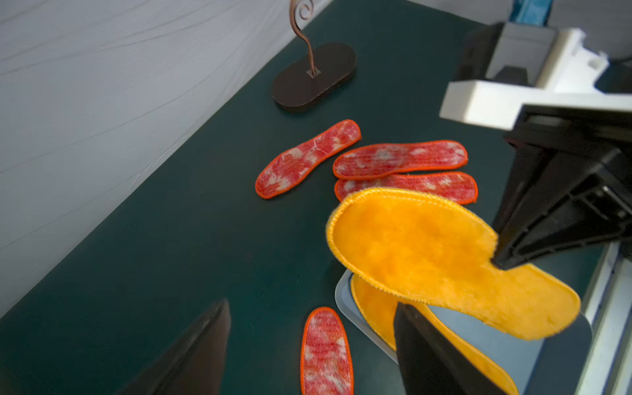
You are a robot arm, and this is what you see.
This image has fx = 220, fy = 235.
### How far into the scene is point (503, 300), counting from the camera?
Estimated at 19.0 centimetres.

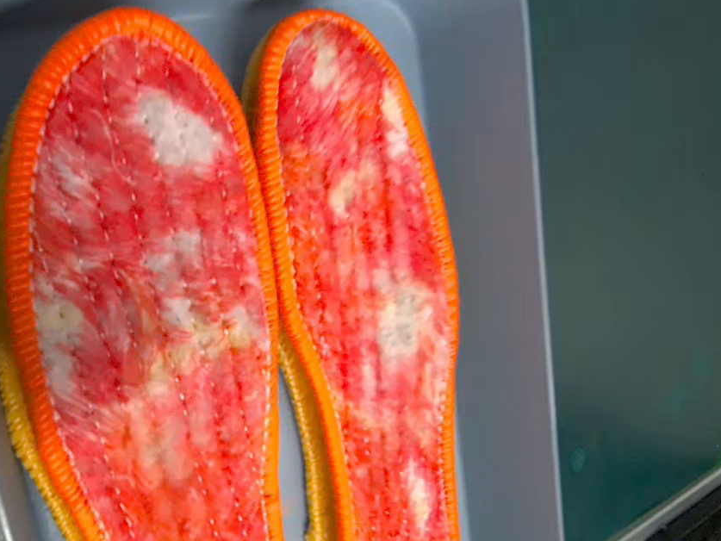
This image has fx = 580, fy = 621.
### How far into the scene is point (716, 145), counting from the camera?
Estimated at 36.9 centimetres.

